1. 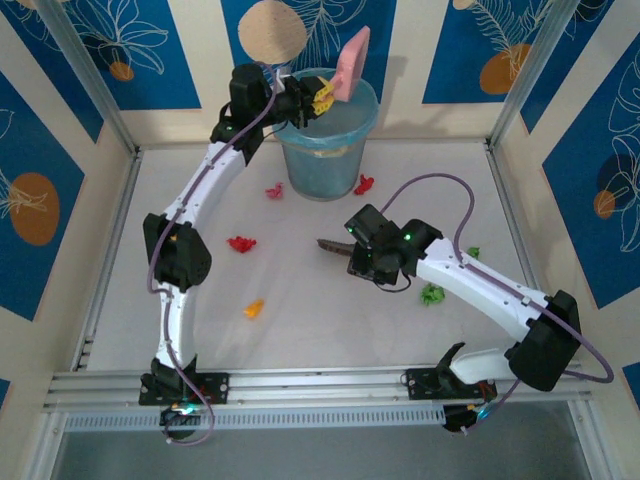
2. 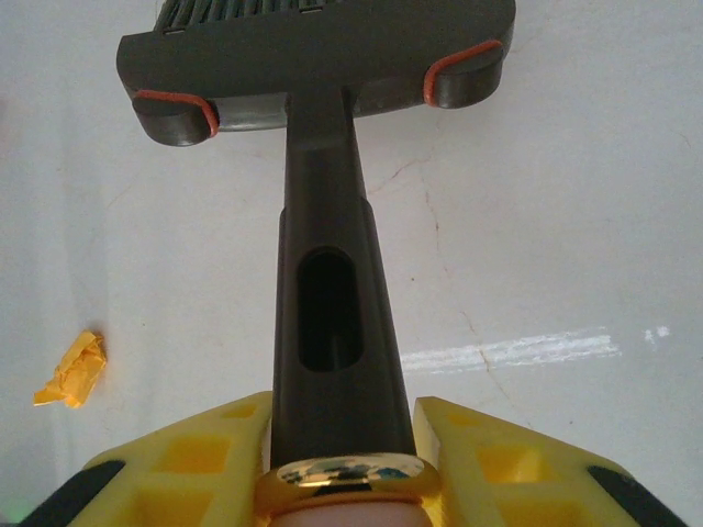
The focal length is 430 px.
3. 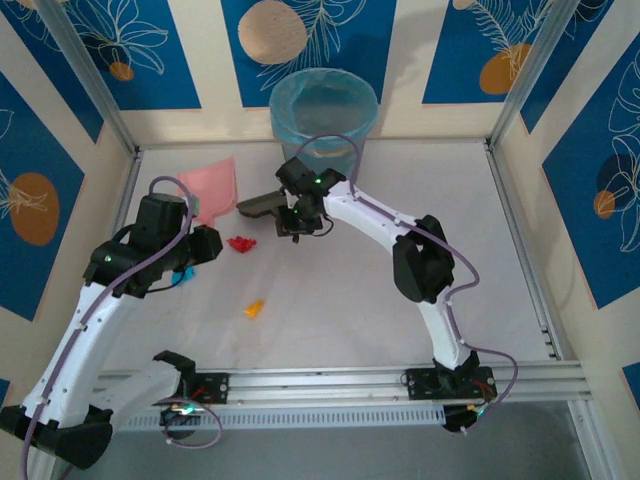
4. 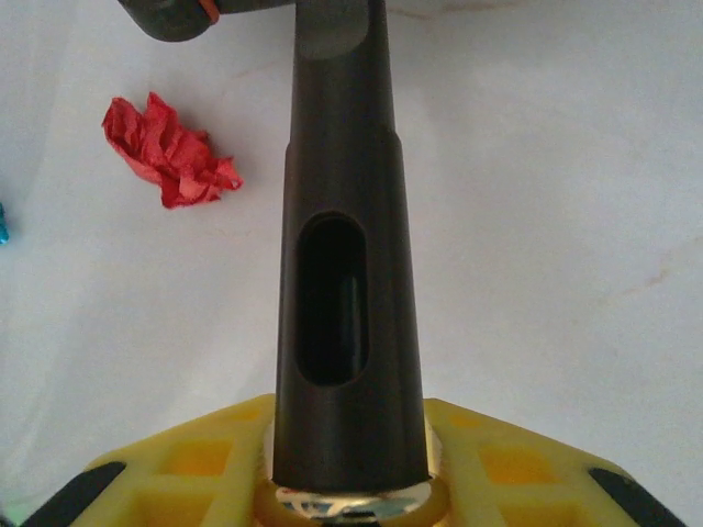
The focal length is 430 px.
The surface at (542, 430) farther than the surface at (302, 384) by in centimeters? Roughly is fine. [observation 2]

The surface at (542, 430) sits 15 cm further back.

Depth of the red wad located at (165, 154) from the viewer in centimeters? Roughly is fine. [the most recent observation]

The camera is 18 cm from the red wad located at (165, 154).

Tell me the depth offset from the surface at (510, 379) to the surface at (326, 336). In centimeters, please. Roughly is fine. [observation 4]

Roughly -10 cm.

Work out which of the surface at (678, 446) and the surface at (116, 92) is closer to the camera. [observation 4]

Looks like the surface at (678, 446).

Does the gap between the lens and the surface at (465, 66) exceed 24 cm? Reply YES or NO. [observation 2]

NO.

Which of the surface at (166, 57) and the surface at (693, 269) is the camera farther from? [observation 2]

The surface at (693, 269) is further.

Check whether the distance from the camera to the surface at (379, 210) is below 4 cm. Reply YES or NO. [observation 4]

NO.

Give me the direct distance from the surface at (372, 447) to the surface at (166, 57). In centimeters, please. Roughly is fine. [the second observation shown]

It comes to 14 cm.

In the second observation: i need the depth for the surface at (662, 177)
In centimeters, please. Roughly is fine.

Somewhere near 19 cm.

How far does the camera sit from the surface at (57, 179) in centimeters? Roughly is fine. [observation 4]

Around 24 cm.

